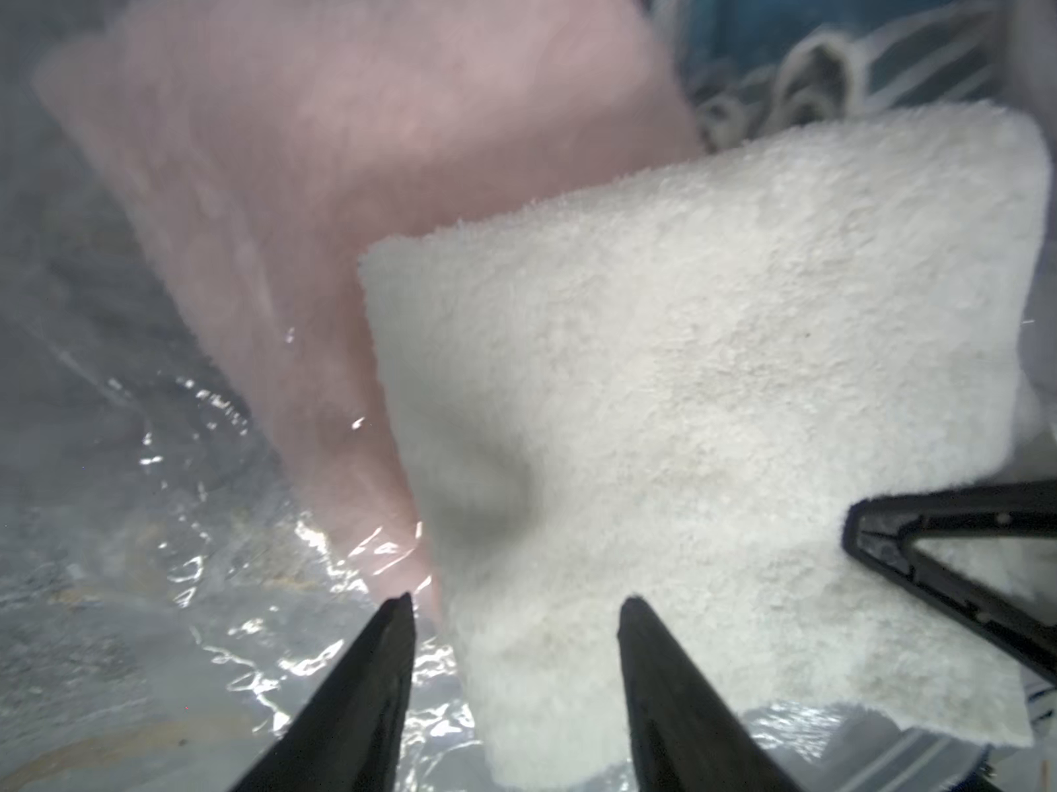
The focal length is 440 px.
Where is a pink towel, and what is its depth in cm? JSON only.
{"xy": [304, 204], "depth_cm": 12.0}
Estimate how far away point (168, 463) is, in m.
0.121
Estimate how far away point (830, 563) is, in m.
0.143
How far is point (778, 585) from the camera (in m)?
0.143
